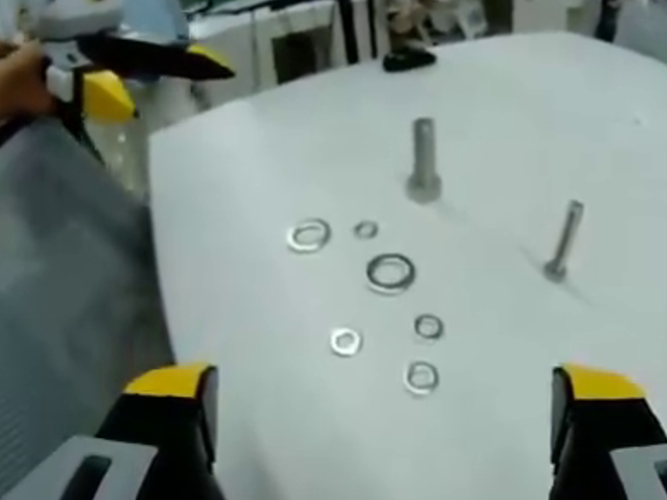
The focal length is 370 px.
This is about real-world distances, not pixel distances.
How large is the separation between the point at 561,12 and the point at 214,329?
3.71 metres

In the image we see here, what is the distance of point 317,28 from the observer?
1962 millimetres

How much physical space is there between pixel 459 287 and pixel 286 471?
0.15 metres

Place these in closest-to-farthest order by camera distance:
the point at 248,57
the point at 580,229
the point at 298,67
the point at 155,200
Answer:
the point at 580,229
the point at 155,200
the point at 248,57
the point at 298,67

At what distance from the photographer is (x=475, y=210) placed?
0.904 feet

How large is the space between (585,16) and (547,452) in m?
4.04

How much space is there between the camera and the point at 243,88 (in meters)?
2.01

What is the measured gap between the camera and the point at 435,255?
24.9 cm

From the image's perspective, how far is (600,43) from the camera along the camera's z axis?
2.288 feet

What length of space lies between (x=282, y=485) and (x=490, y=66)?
2.214 feet

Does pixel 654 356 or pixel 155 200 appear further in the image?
pixel 155 200

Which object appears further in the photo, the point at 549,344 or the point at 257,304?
the point at 257,304

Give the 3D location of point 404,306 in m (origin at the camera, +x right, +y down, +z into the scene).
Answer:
(0.044, 0.036, 0.222)

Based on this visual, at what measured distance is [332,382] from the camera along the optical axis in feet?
0.63

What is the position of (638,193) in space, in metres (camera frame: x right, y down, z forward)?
(0.286, -0.046, 0.253)

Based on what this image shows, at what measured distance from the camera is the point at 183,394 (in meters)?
0.12

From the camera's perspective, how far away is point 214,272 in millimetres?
271

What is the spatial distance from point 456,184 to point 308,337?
7.36 inches

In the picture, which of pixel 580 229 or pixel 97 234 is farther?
pixel 97 234

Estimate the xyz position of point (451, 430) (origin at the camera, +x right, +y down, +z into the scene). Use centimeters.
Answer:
(5.6, 9.2, 16.0)

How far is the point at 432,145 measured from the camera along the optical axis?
0.880ft

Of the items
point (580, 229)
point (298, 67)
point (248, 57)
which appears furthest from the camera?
point (298, 67)

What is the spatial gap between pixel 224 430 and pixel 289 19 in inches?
89.03
